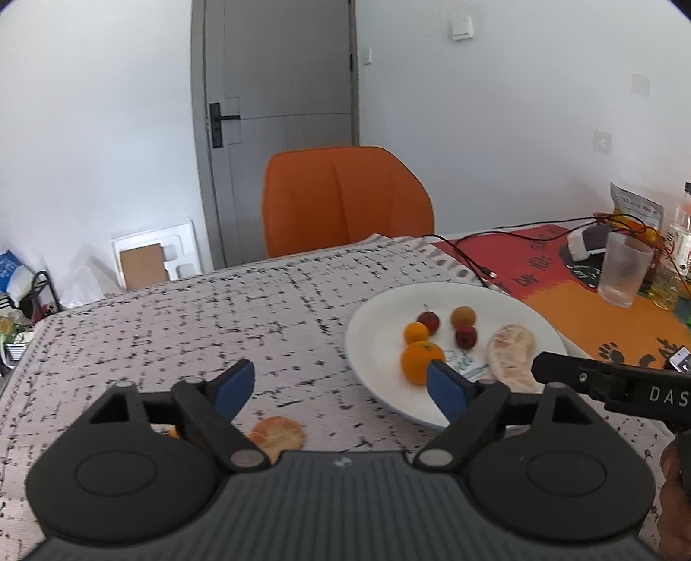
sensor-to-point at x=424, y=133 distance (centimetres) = 117
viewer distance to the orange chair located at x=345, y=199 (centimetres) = 81
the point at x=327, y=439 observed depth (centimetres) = 22
